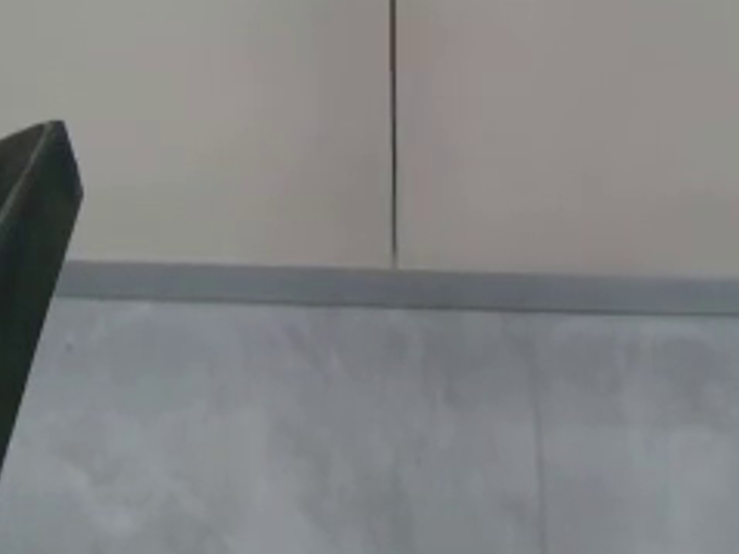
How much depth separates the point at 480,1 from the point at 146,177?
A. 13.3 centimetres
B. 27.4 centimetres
A
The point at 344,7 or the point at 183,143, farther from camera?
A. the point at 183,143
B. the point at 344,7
A
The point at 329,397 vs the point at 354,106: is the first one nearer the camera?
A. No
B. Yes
A
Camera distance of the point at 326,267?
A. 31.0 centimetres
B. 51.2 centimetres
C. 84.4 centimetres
C
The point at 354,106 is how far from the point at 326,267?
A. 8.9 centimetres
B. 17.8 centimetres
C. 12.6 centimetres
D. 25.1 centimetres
B
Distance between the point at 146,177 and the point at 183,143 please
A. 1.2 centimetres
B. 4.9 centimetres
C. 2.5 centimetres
B
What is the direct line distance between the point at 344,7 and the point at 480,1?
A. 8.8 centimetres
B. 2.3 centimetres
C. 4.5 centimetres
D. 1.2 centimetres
A
